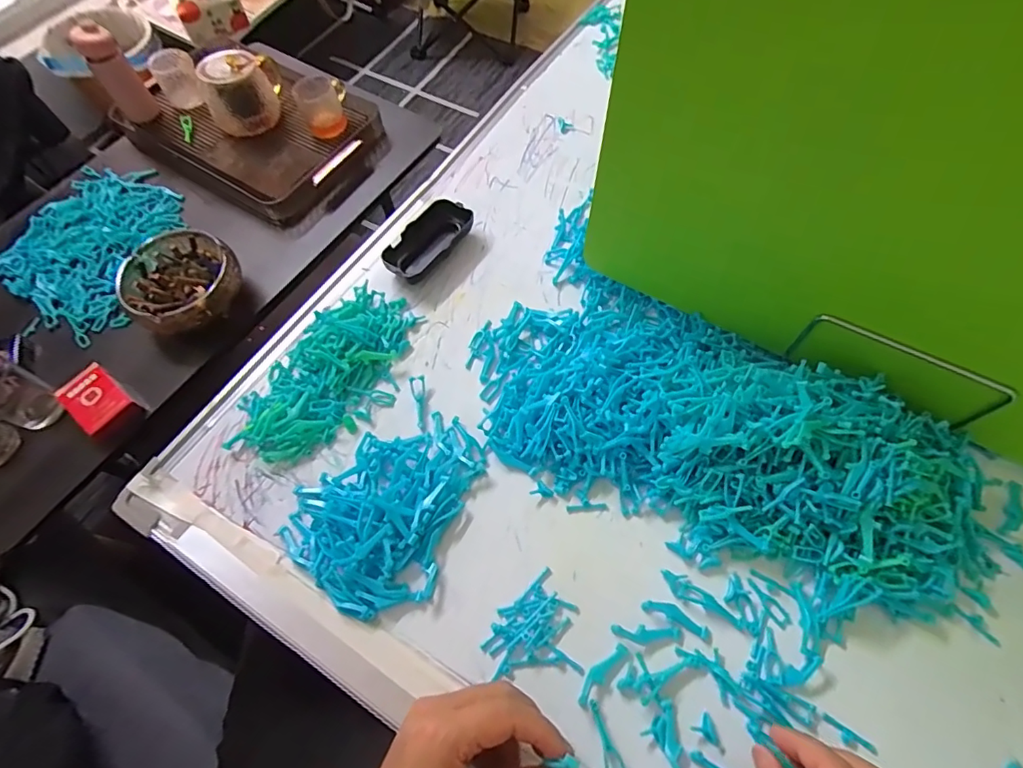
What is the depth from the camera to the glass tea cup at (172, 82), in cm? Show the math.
Edges: (162, 48), (192, 109)
Real size across the view ~ 10.5 cm
Apparent size = sqrt((192 - 162)**2 + (109 - 48)**2) = 68 px
Focal length ~ 510 px
Depth = focal length * real size / apparent size = 510 * 10.5 / 68 = 78.8 cm
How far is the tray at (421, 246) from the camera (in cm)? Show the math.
Edges: (392, 273), (462, 204)
Real size across the view ~ 10.5 cm
Apparent size = sqrt((462 - 392)**2 + (273 - 204)**2) = 98 px
Depth = focal length * real size / apparent size = 510 * 10.5 / 98 = 54.6 cm
